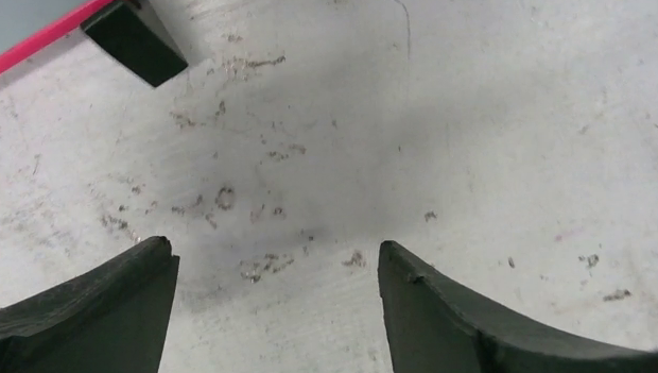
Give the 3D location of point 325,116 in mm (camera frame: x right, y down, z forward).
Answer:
(-2, -24, 156)

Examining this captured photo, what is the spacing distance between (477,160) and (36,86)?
0.498 ft

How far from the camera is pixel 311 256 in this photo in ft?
0.581

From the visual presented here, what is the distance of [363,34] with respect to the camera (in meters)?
0.147

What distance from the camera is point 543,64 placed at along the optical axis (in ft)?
0.517

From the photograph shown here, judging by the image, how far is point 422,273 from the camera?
0.363ft

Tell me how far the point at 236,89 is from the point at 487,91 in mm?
84

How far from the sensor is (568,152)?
171 mm

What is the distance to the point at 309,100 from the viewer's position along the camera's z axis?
0.154 metres

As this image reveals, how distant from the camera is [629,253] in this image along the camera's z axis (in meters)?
0.192

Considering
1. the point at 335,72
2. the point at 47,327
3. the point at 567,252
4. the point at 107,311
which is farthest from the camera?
the point at 567,252

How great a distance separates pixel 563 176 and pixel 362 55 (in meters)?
0.088

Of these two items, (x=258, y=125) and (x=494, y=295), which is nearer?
(x=258, y=125)

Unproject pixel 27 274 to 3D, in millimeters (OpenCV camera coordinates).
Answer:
(-117, 34, 167)

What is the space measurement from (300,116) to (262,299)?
76mm

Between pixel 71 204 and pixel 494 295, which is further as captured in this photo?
pixel 494 295

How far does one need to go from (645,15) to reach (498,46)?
0.047m

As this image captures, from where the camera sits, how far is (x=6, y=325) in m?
0.070

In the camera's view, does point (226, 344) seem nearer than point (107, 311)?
No

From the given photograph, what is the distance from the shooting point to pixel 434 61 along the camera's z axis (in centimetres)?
15.3

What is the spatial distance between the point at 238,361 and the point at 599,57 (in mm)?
177

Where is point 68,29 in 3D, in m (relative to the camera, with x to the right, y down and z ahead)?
(-0.069, -0.042, 0.116)

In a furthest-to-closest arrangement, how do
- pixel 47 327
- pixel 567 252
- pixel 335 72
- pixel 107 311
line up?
pixel 567 252
pixel 335 72
pixel 107 311
pixel 47 327
